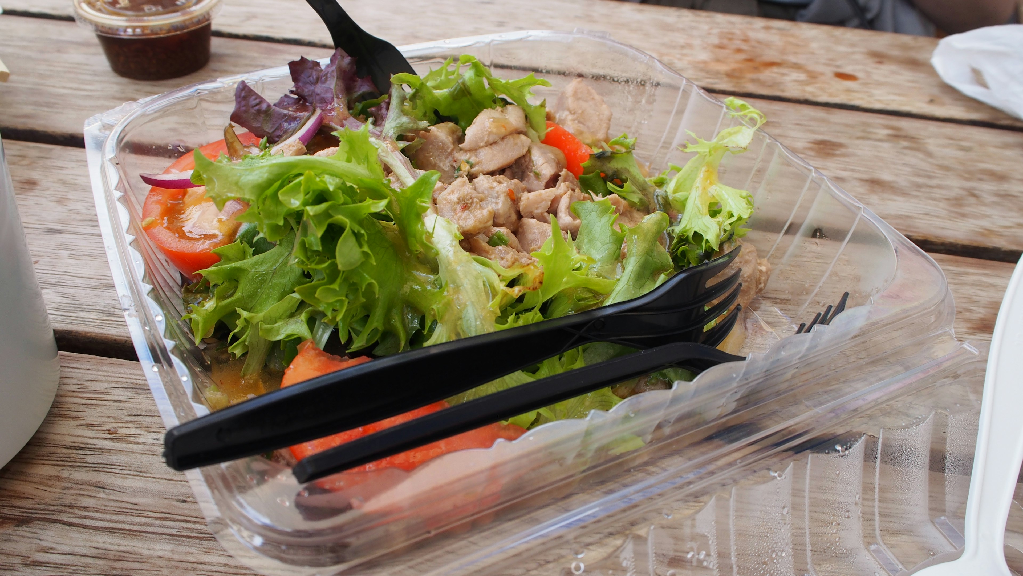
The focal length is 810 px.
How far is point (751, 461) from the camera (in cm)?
23.9
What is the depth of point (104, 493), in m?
0.238
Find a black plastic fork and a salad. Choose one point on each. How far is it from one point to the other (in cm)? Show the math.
Black plastic fork: at (454, 371), depth ~ 20.1 cm
Salad: at (429, 229), depth ~ 25.7 cm
Gap in the image plane ~ 4.1 cm
Depth gap = 25.7 - 20.1 = 5.6 cm
Straight-line distance = sqrt(gap in the image plane**2 + depth gap**2) = sqrt(4.1**2 + 5.6**2) = 6.9 cm
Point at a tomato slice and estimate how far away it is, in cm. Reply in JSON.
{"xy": [405, 459], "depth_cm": 21.0}
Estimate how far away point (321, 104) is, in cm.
33.6
